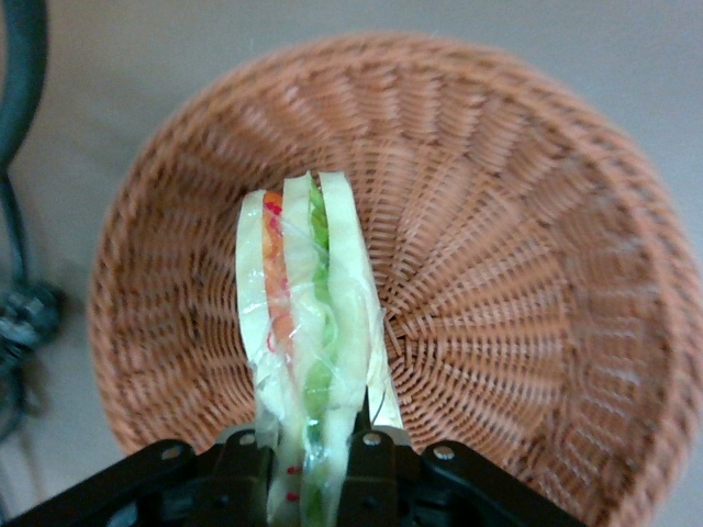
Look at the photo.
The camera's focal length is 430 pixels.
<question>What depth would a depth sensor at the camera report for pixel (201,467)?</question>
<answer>4.4 inches.</answer>
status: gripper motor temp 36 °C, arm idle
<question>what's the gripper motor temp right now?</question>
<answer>36 °C</answer>
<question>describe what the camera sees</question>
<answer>A black gripper holds a clear-wrapped white-bread sandwich with orange and green fillings over a round brown wicker basket on a grey surface.</answer>
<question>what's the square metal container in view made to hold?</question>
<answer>it's round and wicker, not square metal</answer>
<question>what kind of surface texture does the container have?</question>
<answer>woven wicker</answer>
